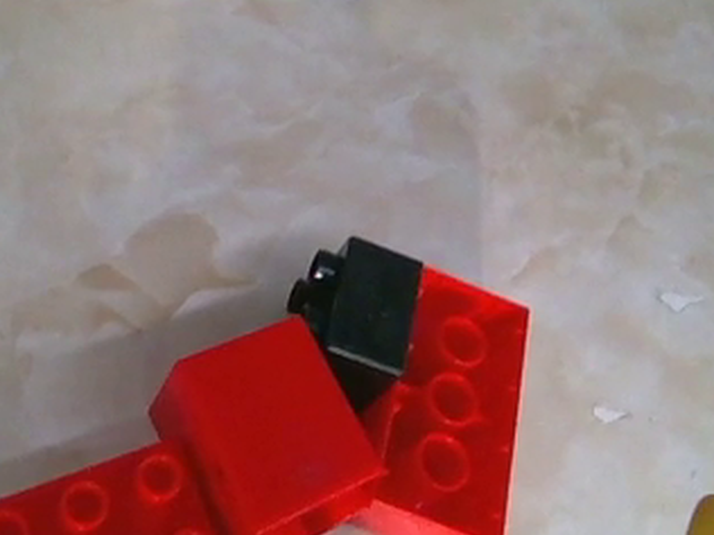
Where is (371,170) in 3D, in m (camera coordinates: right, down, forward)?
(0.004, -0.029, 0.269)

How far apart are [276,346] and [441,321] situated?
0.166ft

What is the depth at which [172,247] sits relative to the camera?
23.2 cm

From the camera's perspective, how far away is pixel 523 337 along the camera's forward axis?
23.1 centimetres

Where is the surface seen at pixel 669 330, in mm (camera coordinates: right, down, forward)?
(93, 18, 283)

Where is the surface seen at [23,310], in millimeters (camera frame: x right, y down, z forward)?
(-80, 11, 207)

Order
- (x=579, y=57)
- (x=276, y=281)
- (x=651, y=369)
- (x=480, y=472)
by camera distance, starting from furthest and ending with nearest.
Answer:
(x=579, y=57), (x=651, y=369), (x=276, y=281), (x=480, y=472)

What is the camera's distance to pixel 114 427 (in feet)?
0.667

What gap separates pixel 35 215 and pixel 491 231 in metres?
0.135

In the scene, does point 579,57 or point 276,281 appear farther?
point 579,57

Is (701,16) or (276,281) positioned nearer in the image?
(276,281)

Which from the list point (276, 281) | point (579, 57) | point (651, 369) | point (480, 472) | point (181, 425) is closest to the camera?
point (181, 425)

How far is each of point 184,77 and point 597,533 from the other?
6.61 inches

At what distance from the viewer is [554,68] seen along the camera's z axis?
0.324m

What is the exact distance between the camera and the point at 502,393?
8.78 inches

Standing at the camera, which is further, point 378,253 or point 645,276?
point 645,276

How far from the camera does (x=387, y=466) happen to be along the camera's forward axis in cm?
20.2

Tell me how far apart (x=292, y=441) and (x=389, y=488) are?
2.8cm

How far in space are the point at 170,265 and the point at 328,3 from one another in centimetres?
11.9

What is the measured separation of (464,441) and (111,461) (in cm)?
8.2

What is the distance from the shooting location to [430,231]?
0.876 ft

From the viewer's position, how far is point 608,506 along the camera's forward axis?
24.5 centimetres

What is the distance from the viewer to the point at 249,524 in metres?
0.175
